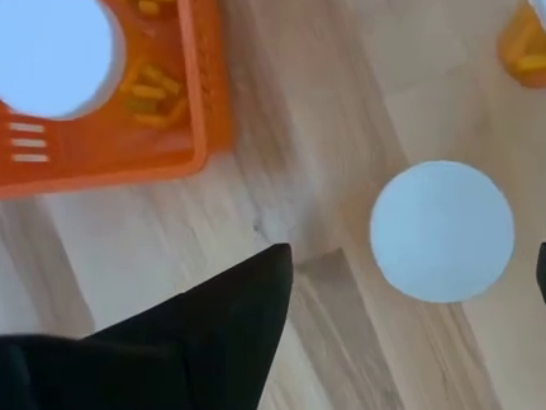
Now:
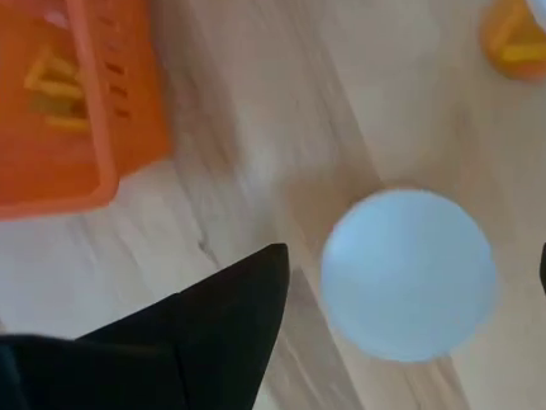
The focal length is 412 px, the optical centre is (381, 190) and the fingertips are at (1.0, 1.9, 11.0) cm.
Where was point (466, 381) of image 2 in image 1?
[487, 354]
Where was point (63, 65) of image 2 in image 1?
[153, 71]
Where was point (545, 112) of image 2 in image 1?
out of view
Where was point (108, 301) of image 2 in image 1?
[172, 272]
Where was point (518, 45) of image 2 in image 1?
[531, 55]
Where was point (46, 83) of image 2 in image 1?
[137, 86]
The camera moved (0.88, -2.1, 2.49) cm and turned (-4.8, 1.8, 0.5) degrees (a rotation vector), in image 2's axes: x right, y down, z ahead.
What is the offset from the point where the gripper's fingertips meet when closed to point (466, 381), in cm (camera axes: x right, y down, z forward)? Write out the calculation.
Match in image 1: (487, 354)
Lens distortion: small
Corrected for the turn = (487, 354) rotated by (4.8, -1.8, -0.5) degrees = (472, 313)
Shift in y = 313 - 381 = -68 px
Pixels from centre = 313 - 190 = 123 px
Depth = (focal length * move down - pixels from centre * move ahead) / shift = (412 * (-2.1) - 123 * 2.49) / (-68) = (-865.2 - 306.27) / (-68) = -1171.47 / (-68) = 17.2 cm
Right of the camera = (x - centre x) * depth / focal length = (466 - 381) * 17.2 / 412 = 3.5 cm
Down from the camera = (y - centre y) * depth / focal length = (381 - 190) * 17.2 / 412 = 8.0 cm
Offset = (right, down, depth) - fingertips = (3.5, 8.0, 17.2) - (1.0, 1.9, 11.0) = (2.5, 6.1, 6.2) cm
Between the fingers? no
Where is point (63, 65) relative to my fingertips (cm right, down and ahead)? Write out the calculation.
Match in image 1: (153, 71)
Lens distortion: small
Corrected for the turn = (153, 71) rotated by (4.8, -1.8, -0.5) degrees = (128, 32)
Shift in x = 128 - 63 = 65 px
Pixels from centre = 128 - 381 = -253 px
Depth = (focal length * move right - pixels from centre * move ahead) / shift = (412 * 0.88 - (-253) * 2.49) / 65 = (362.56 - (-629.97)) / 65 = 992.53 / 65 = 15.3 cm
Right of the camera ~ -12.0 cm
Down from the camera ~ -4.7 cm
Offset = (right, down, depth) - fingertips = (-12.0, -4.7, 15.3) - (1.0, 1.9, 11.0) = (-13.0, -6.6, 4.3) cm
Between the fingers? no
